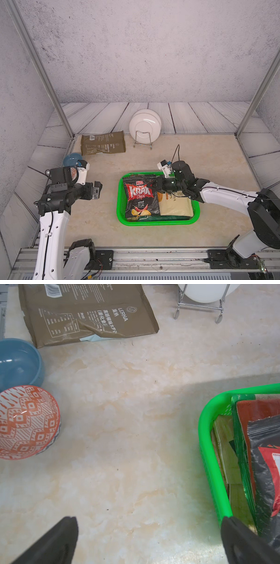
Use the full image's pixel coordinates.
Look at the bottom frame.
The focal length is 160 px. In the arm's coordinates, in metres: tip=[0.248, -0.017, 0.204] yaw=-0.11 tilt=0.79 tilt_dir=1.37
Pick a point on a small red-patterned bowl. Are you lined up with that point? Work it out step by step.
Small red-patterned bowl: pixel (19, 422)
Where the gripper would land, going straight down: (133, 498)
Offset right in the image ≈ -0.204 m
Offset up in the image ≈ 0.118 m
Image right, in the arm's axes = (cos(yaw), sin(yaw)) = (cos(-0.11), sin(-0.11)) = (0.994, -0.110)
Image up, in the arm's axes = (-sin(yaw), cos(yaw)) = (0.110, 0.994)
Move = offset right * image right + offset up * image up = -0.204 * (0.994, -0.110) + 0.118 * (0.110, 0.994) = (-0.190, 0.140) m
Goal = tip + move = (0.248, -0.017) + (-0.190, 0.140) = (0.058, 0.123) m
Distance to move = sqrt((-0.190)^2 + 0.140^2) = 0.236 m
Lined up (within 0.02 m)? 0.236 >= 0.02, so no
